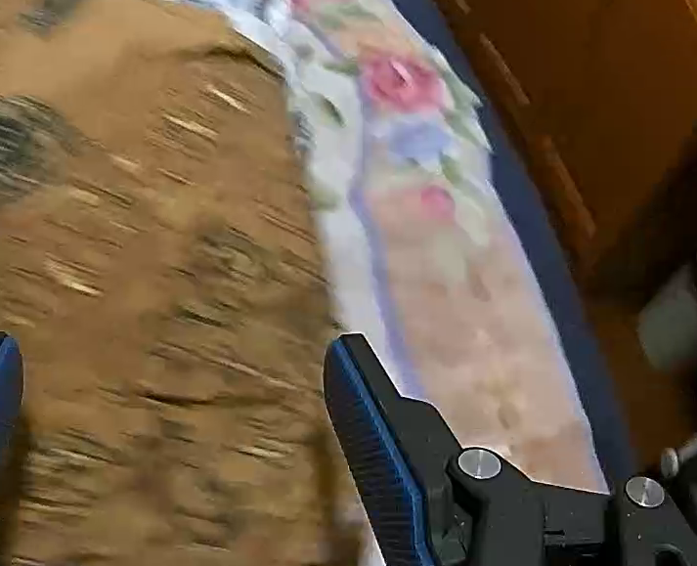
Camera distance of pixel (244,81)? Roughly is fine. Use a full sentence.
Along the camera's viewing axis, pixel (244,81) is 8 in out.
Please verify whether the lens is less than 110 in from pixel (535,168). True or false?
True
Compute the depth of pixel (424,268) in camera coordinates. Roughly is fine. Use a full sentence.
The z-distance from the camera to pixel (424,268) is 21 in.
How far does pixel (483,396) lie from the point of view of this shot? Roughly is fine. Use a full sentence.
The distance between the camera and pixel (483,396) comes out to 19 in.
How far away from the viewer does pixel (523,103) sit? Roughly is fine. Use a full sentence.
Pixel (523,103) is at a depth of 52 in.
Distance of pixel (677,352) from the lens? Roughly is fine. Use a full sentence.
The distance between the lens and pixel (677,352) is 44 in.
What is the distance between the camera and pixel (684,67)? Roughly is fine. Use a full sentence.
In camera coordinates, pixel (684,67) has a depth of 33 in.
